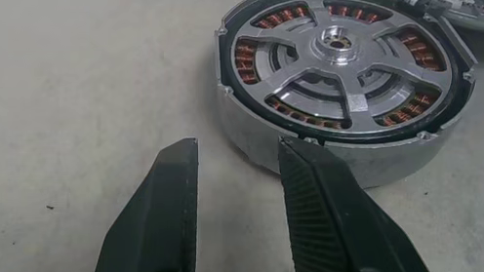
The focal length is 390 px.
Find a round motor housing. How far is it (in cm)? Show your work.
Location: (352, 71)
Edge pixels: (217, 60), (466, 104)
Apparent size = √((466 - 217)² + (104 - 60)²) = 253 px
Physical size ≈ 7.6 cm
Depth = focal length × physical size / apparent size = 390 × 7.6 / 253 = 11.7 cm
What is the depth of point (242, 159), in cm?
12.8
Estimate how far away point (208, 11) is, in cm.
17.8
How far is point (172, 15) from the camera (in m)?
0.18
